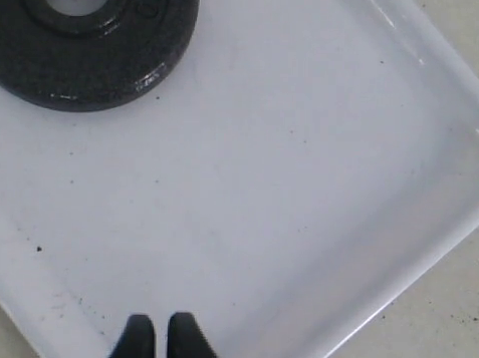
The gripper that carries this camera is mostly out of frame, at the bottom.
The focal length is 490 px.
Question: Please report the left/right offset of the tray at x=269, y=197 from the gripper.
(a) 4 centimeters left
(b) 4 centimeters right
Answer: (b)

Question: how far do I still have to push forward to be even with the tray
(a) 14 centimeters
(b) 5 centimeters
(c) 8 centimeters
(d) 3 centimeters
Answer: (c)

Question: For the tool to point directly at the tray, does it move up or down in the camera picture?
(a) down
(b) up
Answer: (b)

